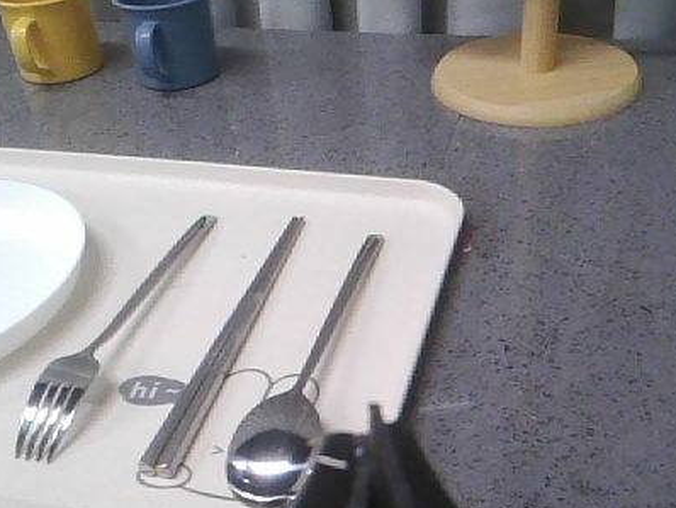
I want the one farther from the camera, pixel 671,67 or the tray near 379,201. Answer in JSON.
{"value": "pixel 671,67"}
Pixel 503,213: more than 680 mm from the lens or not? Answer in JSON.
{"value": false}
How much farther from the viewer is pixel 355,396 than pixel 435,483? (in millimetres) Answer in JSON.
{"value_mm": 259}
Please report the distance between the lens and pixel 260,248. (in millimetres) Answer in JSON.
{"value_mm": 453}
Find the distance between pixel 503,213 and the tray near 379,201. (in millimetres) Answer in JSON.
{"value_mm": 71}
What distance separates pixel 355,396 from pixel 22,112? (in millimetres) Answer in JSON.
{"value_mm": 400}
